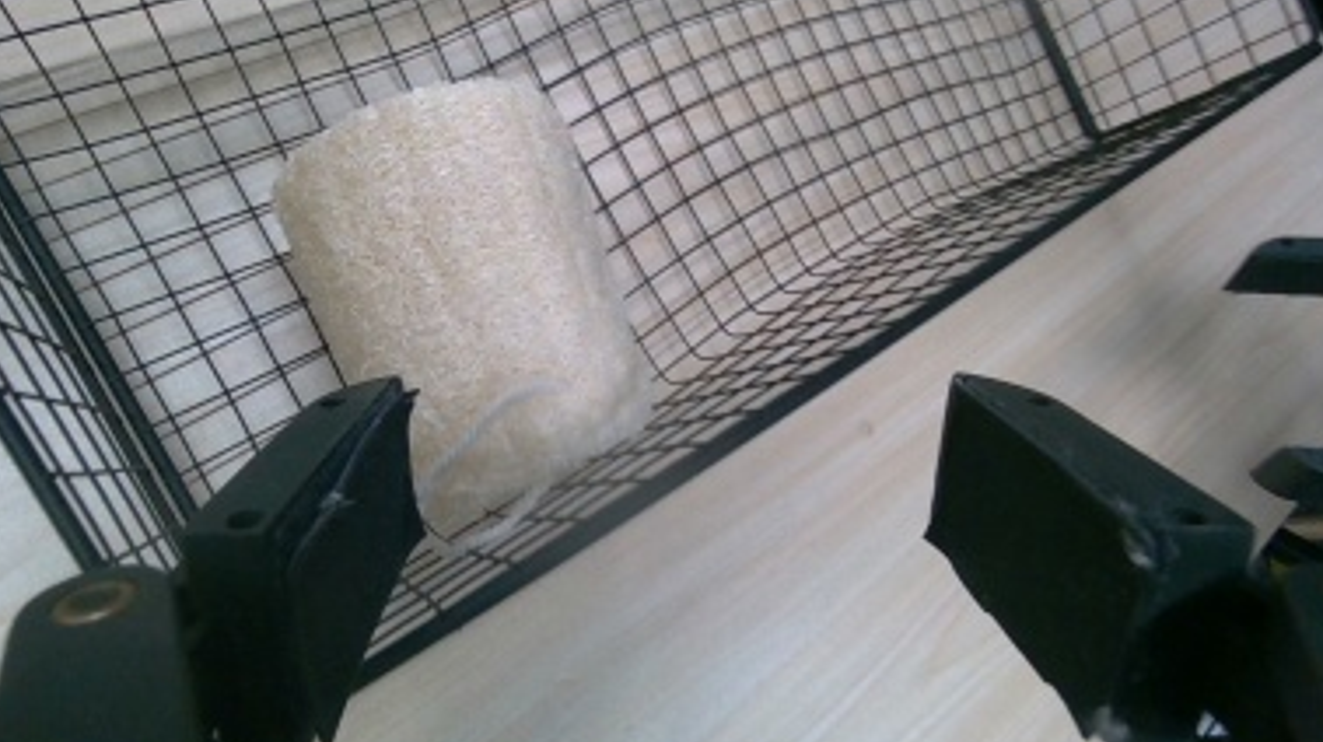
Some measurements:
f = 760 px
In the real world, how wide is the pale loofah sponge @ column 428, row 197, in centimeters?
5.7cm

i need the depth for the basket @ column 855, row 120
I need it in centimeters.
26.5cm

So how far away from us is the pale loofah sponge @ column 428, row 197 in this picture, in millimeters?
139mm

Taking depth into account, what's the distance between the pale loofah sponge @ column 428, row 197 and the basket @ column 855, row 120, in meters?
0.183m

